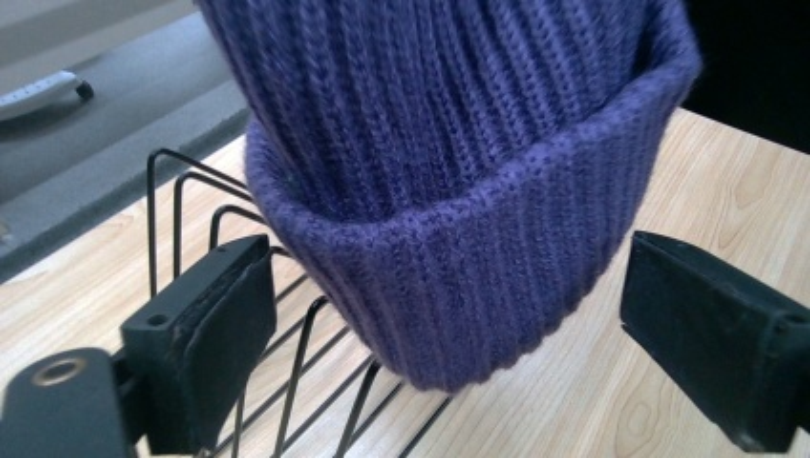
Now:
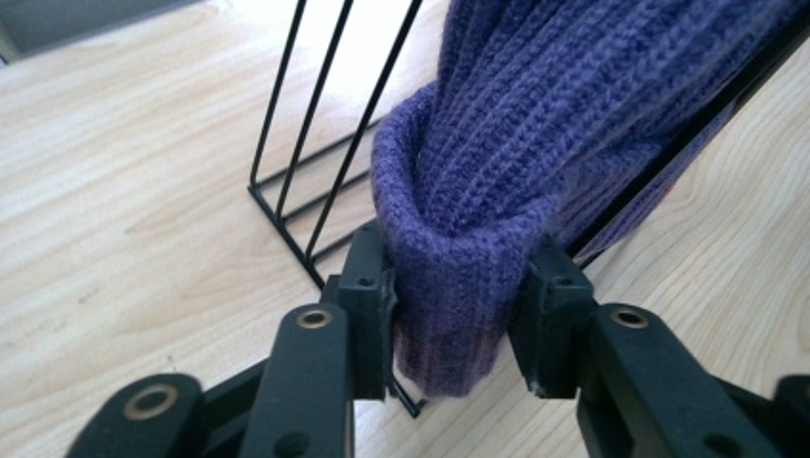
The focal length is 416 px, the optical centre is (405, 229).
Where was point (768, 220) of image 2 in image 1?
[595, 335]
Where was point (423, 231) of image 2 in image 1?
moved
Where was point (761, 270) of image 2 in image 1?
[587, 387]
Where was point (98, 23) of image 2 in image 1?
[64, 166]
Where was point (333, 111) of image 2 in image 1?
hidden
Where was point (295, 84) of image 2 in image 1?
hidden
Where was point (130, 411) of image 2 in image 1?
on the gripper
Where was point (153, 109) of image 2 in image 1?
[78, 332]
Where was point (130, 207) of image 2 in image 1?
hidden
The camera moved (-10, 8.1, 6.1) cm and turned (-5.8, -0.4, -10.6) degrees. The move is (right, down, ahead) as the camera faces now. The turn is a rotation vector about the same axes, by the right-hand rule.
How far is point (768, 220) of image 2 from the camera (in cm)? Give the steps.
Same point in image 1: (595, 335)
Lens distortion: small
With the camera's turn undone = (595, 335) rotated by (5.8, 0.4, 10.6) degrees = (575, 324)
Shift in x = 575 - 768 = -193 px
Pixels from centre = 575 - 405 = 170 px
Depth = (focal length * move right - pixels from centre * move ahead) / shift = (416 * (-10) - 170 * 6.1) / (-193) = (-4160 - 1037) / (-193) = -5197 / (-193) = 26.9 cm
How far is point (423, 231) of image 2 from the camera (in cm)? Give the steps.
Same point in image 1: it moved, so can't triangulate
Depth by eye: about 8.2 cm
